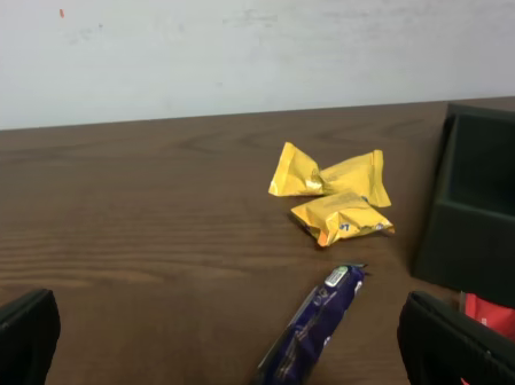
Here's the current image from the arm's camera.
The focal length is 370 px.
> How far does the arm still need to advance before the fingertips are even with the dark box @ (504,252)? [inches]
5.0 inches
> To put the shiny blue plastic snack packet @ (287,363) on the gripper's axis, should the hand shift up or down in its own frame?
down
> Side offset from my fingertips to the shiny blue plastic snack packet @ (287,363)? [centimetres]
right 3.7 centimetres
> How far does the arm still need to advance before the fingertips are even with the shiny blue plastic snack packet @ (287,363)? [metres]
0.075 metres
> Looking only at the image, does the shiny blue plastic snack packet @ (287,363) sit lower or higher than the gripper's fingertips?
lower
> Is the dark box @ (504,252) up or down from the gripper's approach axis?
down
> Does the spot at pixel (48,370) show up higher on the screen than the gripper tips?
no
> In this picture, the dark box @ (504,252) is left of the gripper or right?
right
